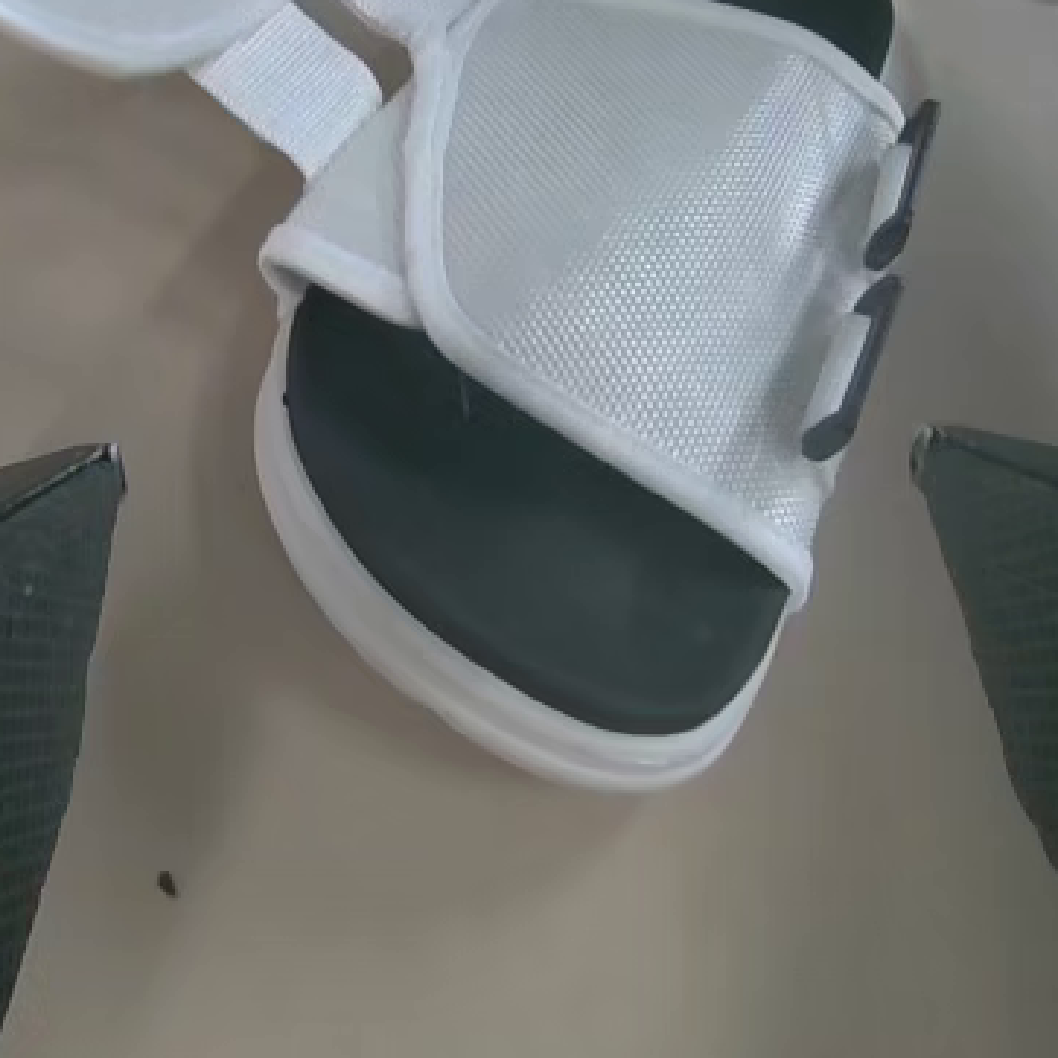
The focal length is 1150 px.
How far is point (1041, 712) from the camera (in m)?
0.08
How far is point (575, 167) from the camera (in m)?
0.17
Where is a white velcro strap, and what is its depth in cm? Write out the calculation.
Location: (290, 80)
Endpoints: (242, 39), (352, 135)
Size in the image = √((352 − 242)² + (135 − 39)²) = 146 px
Actual size ≈ 2.1 cm
Distance from the camera = focal length × actual size ÷ size in the image = 1150 × 2.1 ÷ 146 = 16.5 cm
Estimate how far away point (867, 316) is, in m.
0.17
